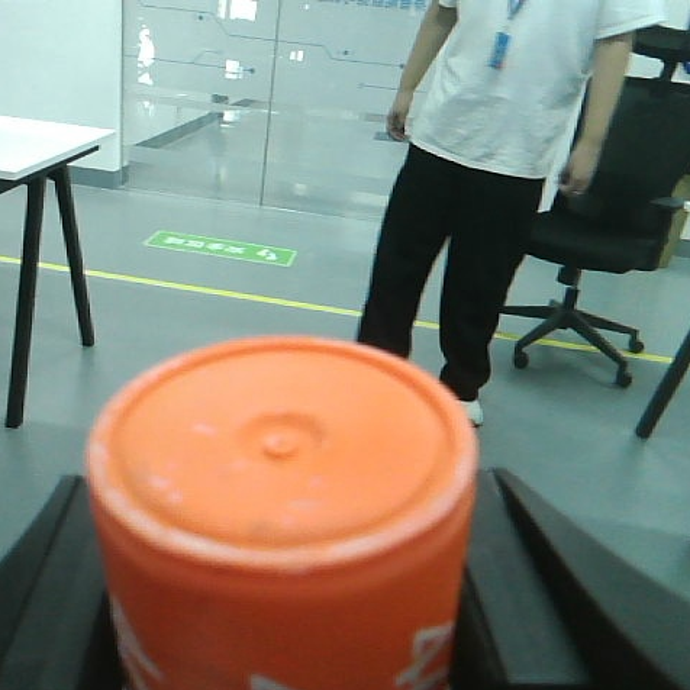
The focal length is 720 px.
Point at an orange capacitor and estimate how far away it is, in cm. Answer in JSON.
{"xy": [283, 493], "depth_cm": 7.5}
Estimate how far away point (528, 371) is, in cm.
249.3
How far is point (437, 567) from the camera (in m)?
0.07
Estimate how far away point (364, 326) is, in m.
2.15
